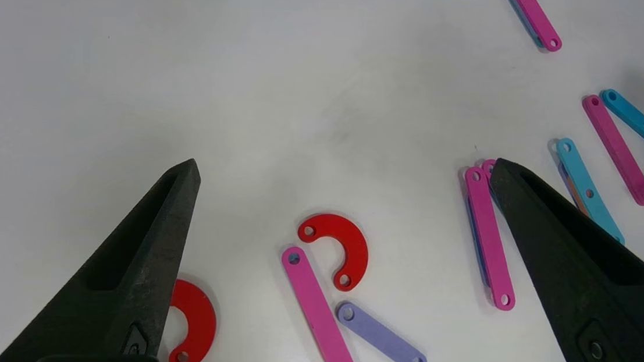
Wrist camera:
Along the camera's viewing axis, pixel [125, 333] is 0.072 metres out.
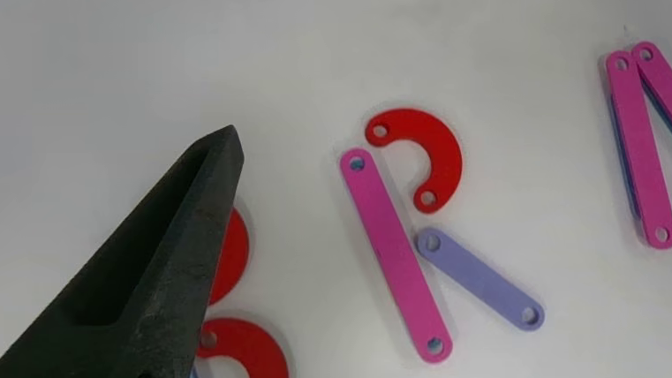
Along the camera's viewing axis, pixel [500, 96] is 0.354 metres out.
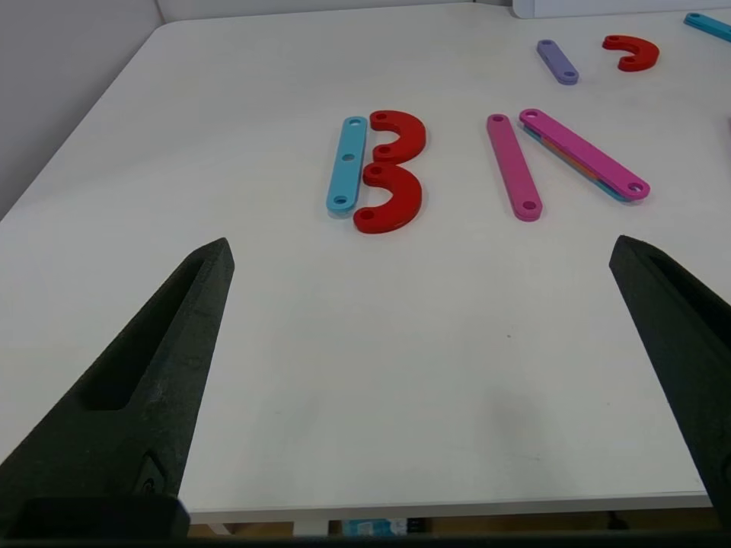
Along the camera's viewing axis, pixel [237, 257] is 0.322 metres out.
